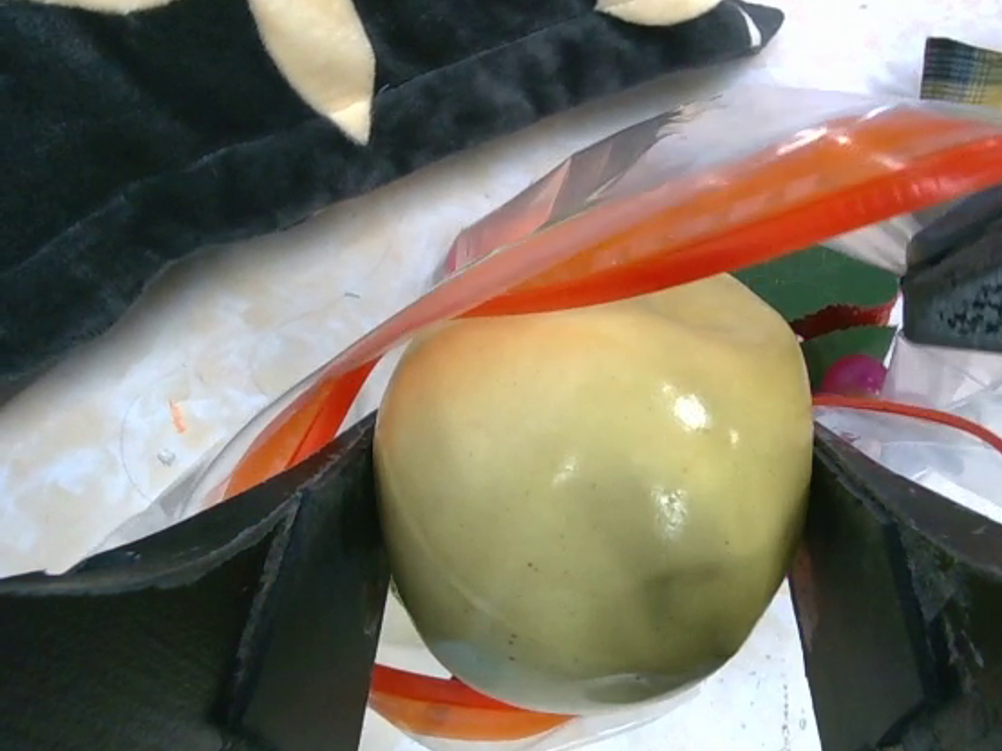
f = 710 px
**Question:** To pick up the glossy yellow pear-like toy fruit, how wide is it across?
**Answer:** Roughly 66mm.

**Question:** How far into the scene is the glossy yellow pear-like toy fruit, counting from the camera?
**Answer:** Roughly 94mm.

